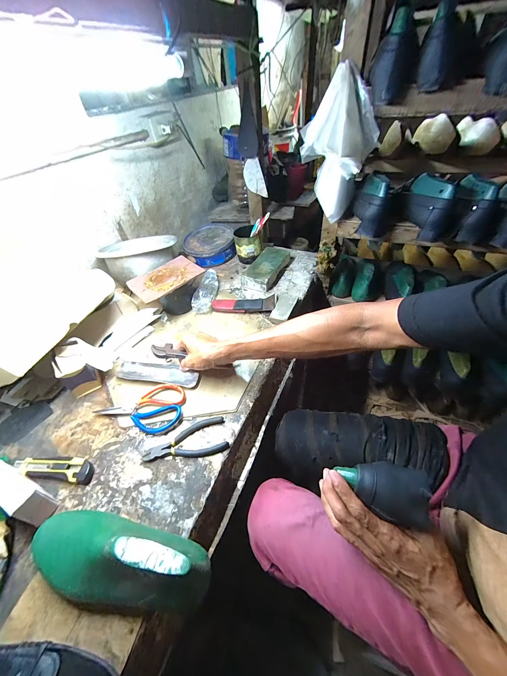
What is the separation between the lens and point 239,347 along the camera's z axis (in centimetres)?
46.8

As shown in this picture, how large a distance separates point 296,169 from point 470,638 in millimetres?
1379

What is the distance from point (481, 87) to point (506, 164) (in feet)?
1.369

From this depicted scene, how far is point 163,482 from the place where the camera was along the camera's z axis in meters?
0.430

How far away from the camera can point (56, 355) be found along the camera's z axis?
1.742 ft

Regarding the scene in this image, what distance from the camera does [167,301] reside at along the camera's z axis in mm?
705

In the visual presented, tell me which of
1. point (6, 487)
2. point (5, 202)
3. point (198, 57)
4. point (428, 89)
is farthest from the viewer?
point (198, 57)

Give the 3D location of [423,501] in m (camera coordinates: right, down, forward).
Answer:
(0.210, 0.202, 0.313)

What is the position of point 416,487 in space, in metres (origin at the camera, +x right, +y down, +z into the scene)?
(0.203, 0.186, 0.315)

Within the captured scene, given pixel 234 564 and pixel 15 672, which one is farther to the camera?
pixel 234 564

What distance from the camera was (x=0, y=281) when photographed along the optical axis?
0.607 m

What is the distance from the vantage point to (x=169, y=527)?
1.258 feet

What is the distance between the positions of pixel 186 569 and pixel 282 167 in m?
1.293

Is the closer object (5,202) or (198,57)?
(5,202)

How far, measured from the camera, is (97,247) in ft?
2.574

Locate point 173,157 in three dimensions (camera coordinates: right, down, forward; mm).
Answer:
(-296, -667, 932)

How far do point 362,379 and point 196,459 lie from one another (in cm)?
86.5

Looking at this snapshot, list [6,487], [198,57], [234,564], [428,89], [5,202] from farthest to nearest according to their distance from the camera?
[198,57] → [234,564] → [5,202] → [428,89] → [6,487]

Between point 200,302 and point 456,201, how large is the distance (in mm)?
634

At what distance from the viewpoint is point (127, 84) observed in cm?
102.0

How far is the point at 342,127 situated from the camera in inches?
19.51

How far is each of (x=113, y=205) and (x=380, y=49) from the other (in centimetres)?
76.2

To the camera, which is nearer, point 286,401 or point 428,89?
point 428,89
